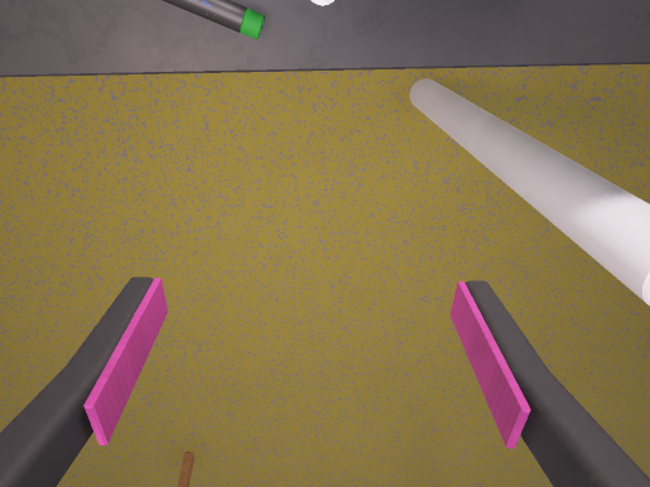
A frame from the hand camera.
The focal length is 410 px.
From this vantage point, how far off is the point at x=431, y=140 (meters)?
~1.352 m.
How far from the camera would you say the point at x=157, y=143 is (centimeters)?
~128.0 cm.
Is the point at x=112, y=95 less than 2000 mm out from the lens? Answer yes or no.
Yes.
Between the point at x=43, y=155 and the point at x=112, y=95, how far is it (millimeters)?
~314 mm.
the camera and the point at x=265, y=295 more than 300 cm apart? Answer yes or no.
No.
